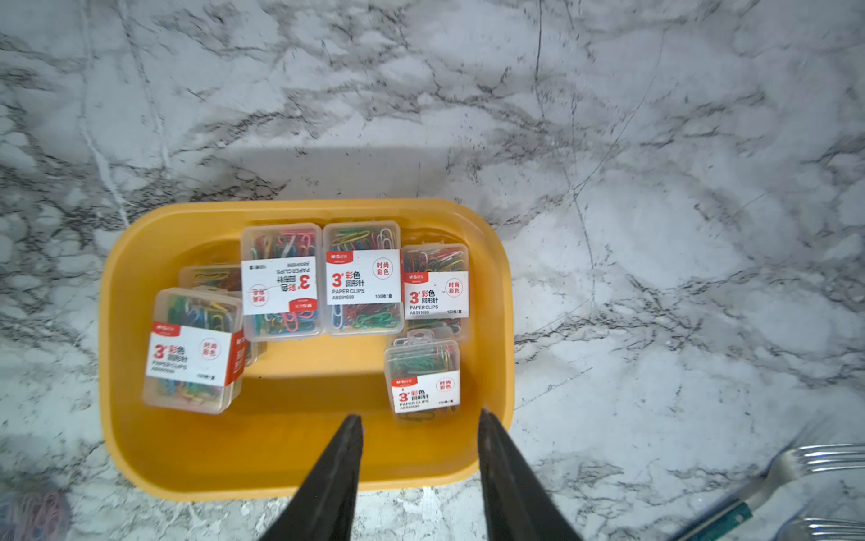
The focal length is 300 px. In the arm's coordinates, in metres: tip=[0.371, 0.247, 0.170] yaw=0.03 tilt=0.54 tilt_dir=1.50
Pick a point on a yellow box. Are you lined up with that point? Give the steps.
Yellow box: at (248, 451)
Where the gripper would land: (413, 358)
Error right in the image ≈ -0.112 m
Error up in the image ≈ -0.064 m
Image right, in the arm's axes = (cos(yaw), sin(yaw)) = (cos(0.03), sin(0.03)) = (1.000, 0.030)
Image up, in the arm's axes = (-sin(yaw), cos(yaw)) = (-0.030, 1.000)
Move = error right * image right + error up * image up = -0.112 * (1.000, 0.030) + (-0.064) * (-0.030, 1.000) = (-0.110, -0.067) m
Target = tip + move = (0.371, 0.247) + (-0.110, -0.067) = (0.261, 0.180) m
Length of the move = sqrt((-0.110)^2 + (-0.067)^2) = 0.129 m
Lined up (within 0.02 m)? 0.129 >= 0.02, so no
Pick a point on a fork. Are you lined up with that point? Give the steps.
Fork: at (716, 524)
Where the gripper would land: (413, 358)
Error right in the image ≈ 0.258 m
Error up in the image ≈ -0.141 m
Image right, in the arm's axes = (cos(yaw), sin(yaw)) = (cos(0.03), sin(0.03)) = (1.000, 0.030)
Image up, in the arm's axes = (-sin(yaw), cos(yaw)) = (-0.030, 1.000)
Move = error right * image right + error up * image up = 0.258 * (1.000, 0.030) + (-0.141) * (-0.030, 1.000) = (0.262, -0.133) m
Target = tip + move = (0.371, 0.247) + (0.262, -0.133) = (0.633, 0.114) m
Length of the move = sqrt(0.262^2 + (-0.133)^2) = 0.294 m
Lined up (within 0.02 m)? 0.294 >= 0.02, so no
